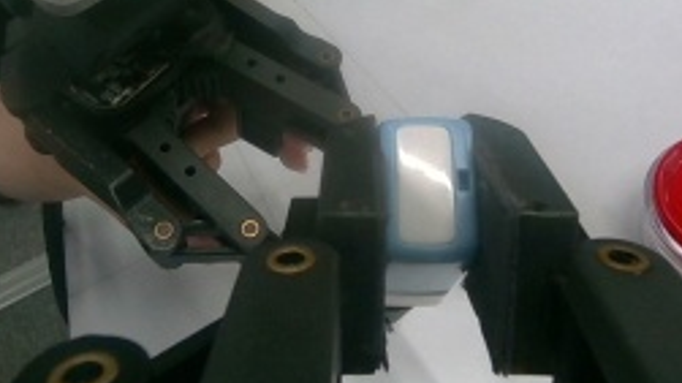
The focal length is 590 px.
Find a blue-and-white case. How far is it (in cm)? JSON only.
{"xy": [425, 202], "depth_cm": 8.9}
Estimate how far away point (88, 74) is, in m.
0.150
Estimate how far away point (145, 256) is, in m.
0.299
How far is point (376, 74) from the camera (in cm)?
37.2
